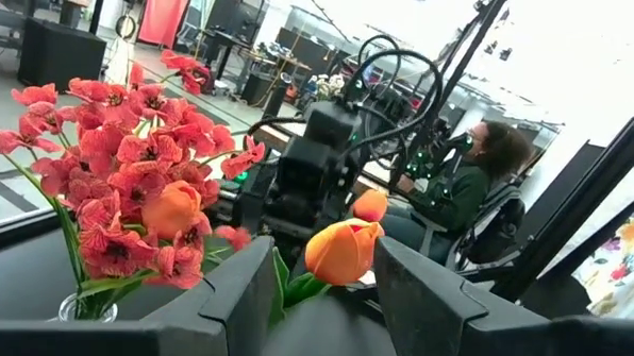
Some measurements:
1. Sideways, where's the blossom located at (x=235, y=235) compared to the fingertips, in centimeters? Round it. Answer in a sentence.
The side-to-side move that centers the gripper on the blossom located at (x=235, y=235) is 6 cm to the left.
2. Distance the end effector must still advance to draw level with the blossom located at (x=235, y=235), in centimeters? Round it. Answer in a sentence.
The blossom located at (x=235, y=235) lies ahead of the gripper tips, along the gripper axis, by 18 cm.
